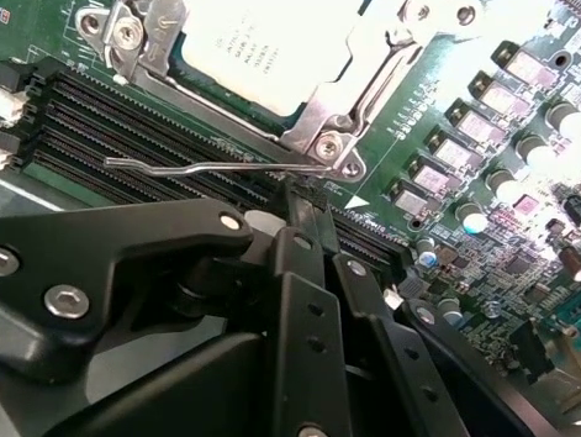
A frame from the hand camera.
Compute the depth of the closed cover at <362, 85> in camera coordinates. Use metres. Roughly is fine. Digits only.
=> 0.15
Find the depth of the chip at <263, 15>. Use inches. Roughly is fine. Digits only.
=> 5
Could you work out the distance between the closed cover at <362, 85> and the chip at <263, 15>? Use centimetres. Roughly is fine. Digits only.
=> 4
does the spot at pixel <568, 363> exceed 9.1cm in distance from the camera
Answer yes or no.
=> Yes
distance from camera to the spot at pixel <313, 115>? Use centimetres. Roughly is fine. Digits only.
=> 15
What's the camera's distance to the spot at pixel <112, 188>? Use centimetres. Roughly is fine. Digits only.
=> 17
